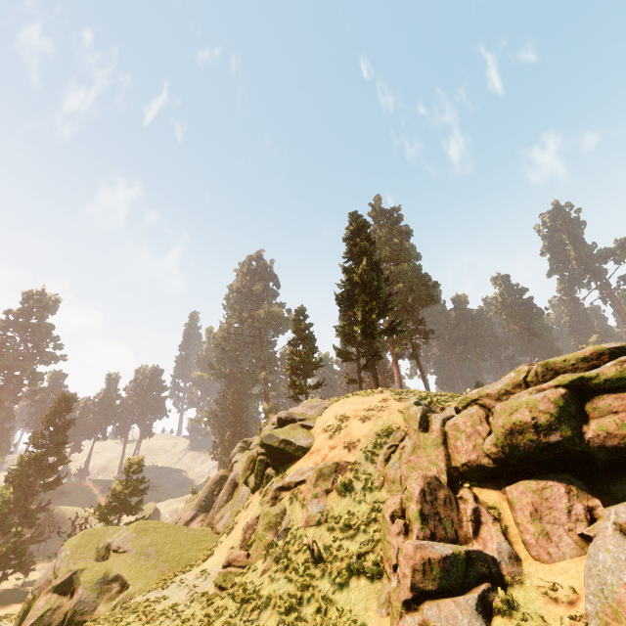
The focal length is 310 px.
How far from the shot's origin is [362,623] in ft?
24.7

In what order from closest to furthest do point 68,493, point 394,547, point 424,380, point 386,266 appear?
point 394,547, point 424,380, point 386,266, point 68,493

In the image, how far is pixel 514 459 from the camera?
29.6ft

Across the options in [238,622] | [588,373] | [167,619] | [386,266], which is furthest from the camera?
[386,266]

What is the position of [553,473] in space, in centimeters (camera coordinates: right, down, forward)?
(660, 442, 860)

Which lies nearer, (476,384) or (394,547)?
(394,547)

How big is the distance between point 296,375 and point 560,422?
3142cm

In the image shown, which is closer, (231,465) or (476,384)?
(231,465)

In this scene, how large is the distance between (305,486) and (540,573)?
8569 millimetres

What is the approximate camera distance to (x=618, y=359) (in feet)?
27.9

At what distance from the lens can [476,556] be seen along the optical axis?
719cm

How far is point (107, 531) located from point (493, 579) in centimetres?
2830

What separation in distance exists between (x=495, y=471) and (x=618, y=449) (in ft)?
10.2

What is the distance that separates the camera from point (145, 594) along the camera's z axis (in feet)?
47.6

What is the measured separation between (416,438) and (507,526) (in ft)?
12.7

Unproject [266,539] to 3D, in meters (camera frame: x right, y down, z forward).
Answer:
(-1.83, 8.92, 12.34)

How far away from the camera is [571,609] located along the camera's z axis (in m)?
6.06

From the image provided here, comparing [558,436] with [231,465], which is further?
[231,465]

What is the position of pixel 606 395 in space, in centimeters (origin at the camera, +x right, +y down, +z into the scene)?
(793, 223, 845)

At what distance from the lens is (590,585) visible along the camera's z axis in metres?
5.84

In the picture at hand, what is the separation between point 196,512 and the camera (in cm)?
2948

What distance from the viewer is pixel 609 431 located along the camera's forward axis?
26.0ft

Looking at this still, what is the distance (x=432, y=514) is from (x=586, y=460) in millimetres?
4290
